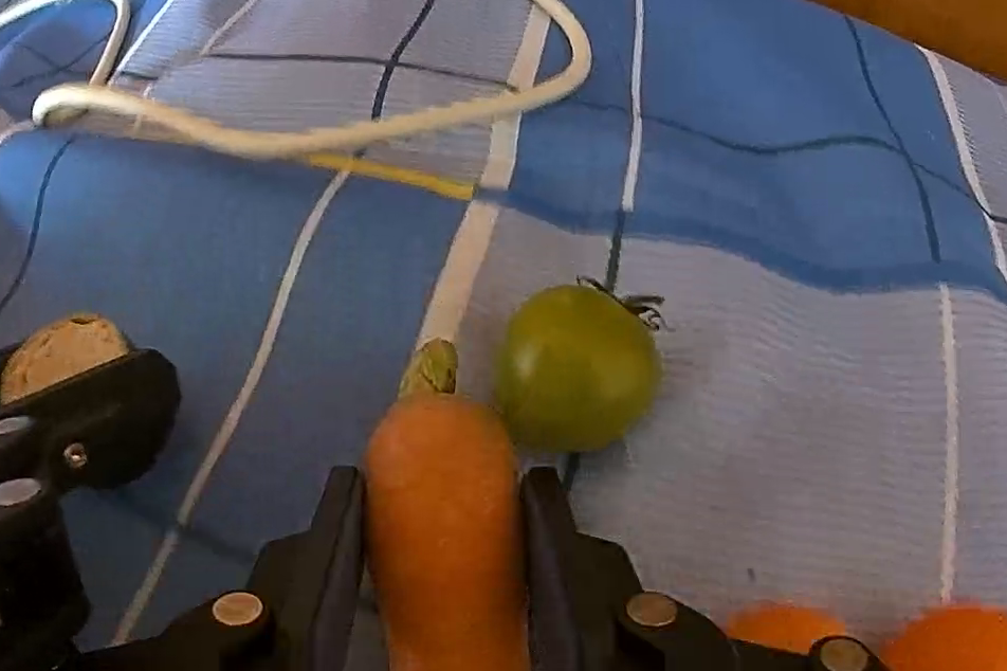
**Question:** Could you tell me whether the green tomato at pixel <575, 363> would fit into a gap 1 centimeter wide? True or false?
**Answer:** false

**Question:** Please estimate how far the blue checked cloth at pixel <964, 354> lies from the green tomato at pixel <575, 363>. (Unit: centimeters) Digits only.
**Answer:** 10.9

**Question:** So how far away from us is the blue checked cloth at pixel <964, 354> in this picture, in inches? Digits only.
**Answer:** 5.0

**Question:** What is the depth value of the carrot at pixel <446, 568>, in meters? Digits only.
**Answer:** 0.099

